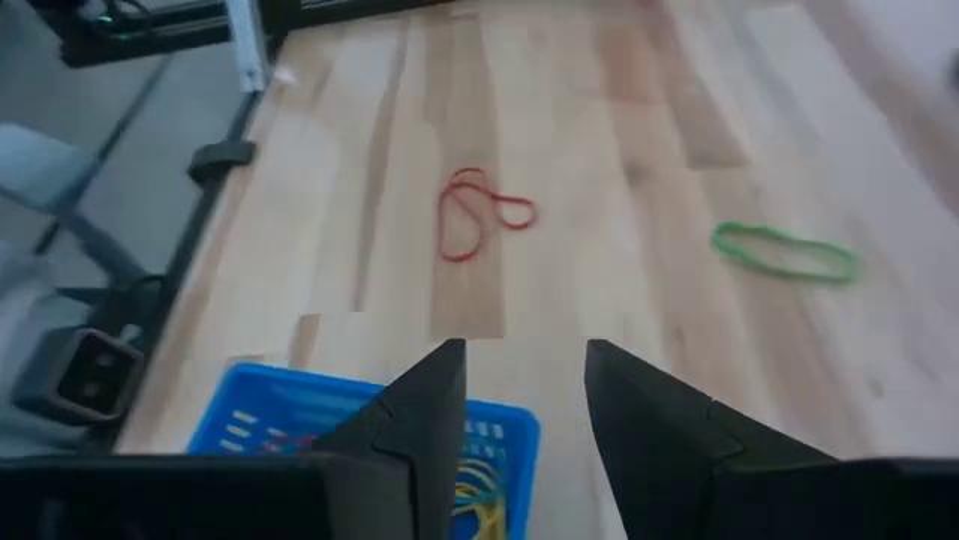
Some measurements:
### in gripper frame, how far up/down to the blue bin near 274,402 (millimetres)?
97 mm down

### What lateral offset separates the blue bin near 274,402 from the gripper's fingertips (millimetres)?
119 mm left

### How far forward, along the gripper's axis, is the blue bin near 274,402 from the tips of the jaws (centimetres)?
about 11.8 cm

